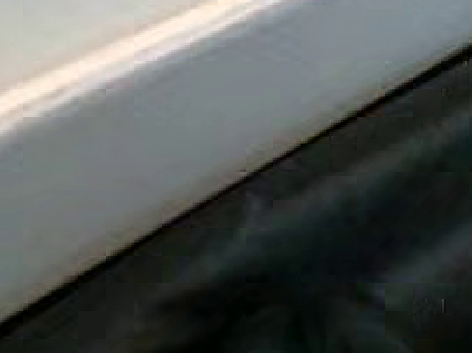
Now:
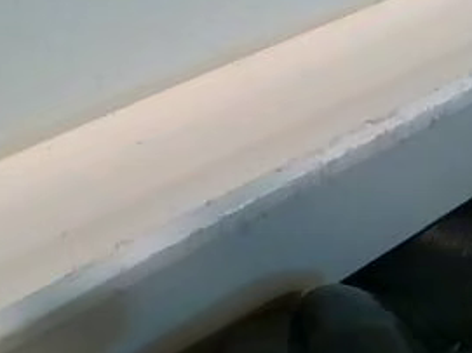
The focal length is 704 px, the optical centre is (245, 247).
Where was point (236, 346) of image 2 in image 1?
on the gripper
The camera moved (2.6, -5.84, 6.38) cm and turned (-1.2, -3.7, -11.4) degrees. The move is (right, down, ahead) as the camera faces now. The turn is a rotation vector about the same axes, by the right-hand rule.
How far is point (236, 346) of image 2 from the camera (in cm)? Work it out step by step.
Same point in image 1: it moves with the camera, so can't triangulate
Estimated depth ≈ 7.8 cm
